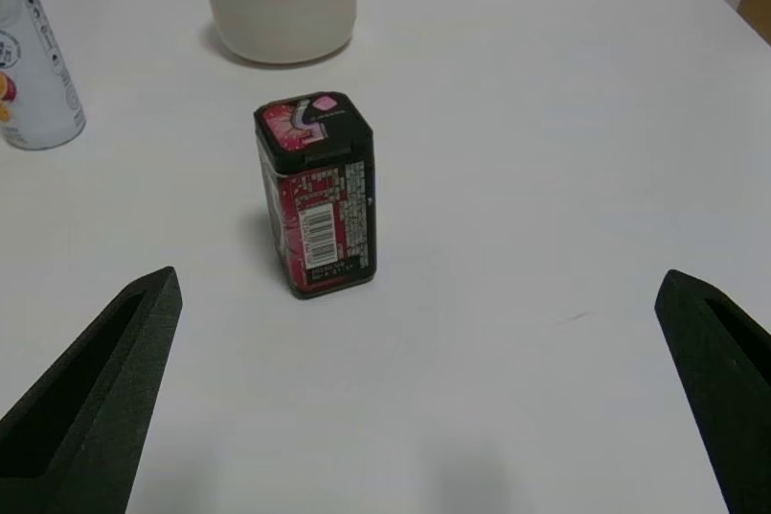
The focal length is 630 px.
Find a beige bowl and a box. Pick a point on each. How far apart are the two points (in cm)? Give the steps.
Beige bowl: at (283, 8), depth ≈ 42.3 cm
Box: at (313, 132), depth ≈ 24.8 cm
Offset in the image plane ≈ 14.2 cm
Depth offset = 42.3 - 24.8 = 17.5 cm
Distance = √(offset in the image plane² + depth offset²) = √(14.2² + 17.5²) = 22.5 cm
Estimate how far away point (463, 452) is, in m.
0.24
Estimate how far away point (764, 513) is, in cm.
9.0
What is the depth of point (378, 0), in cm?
55.5
